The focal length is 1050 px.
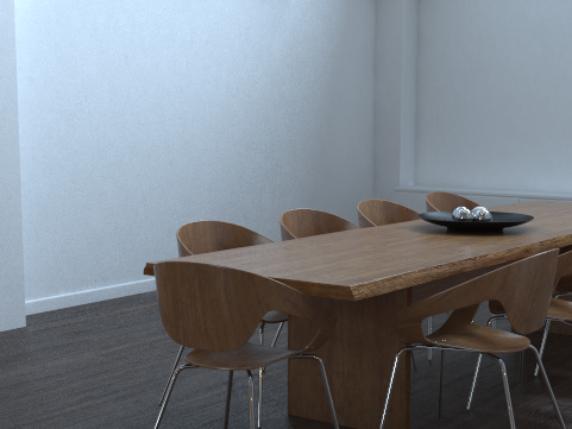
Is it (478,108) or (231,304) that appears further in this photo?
(478,108)

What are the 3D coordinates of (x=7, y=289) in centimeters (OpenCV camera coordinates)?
(-171, 46, 651)

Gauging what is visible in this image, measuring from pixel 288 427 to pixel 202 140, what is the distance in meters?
4.18

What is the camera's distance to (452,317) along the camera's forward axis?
14.6 feet

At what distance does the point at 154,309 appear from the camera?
7.21 metres

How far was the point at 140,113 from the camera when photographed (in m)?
7.78

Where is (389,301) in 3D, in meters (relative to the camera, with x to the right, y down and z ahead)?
(0.43, 0.36, 4.32)

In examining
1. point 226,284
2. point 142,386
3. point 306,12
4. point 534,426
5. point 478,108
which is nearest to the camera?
point 226,284

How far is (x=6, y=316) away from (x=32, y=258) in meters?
0.62

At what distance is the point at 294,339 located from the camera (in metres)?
4.63

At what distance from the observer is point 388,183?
33.9 ft

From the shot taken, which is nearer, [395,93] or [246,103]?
[246,103]

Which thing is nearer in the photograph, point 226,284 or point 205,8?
point 226,284

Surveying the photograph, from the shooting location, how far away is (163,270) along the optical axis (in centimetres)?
371

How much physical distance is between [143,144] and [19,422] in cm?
354

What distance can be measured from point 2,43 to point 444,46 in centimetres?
501

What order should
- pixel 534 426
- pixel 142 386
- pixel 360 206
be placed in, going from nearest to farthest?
pixel 534 426 < pixel 142 386 < pixel 360 206

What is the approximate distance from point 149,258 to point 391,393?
3897 millimetres

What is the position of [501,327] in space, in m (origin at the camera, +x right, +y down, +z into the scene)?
(1.36, 0.71, 6.60)

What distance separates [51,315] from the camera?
6998mm

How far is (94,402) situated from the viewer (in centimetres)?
489

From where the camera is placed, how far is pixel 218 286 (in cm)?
358

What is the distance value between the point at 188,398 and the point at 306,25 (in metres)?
5.13
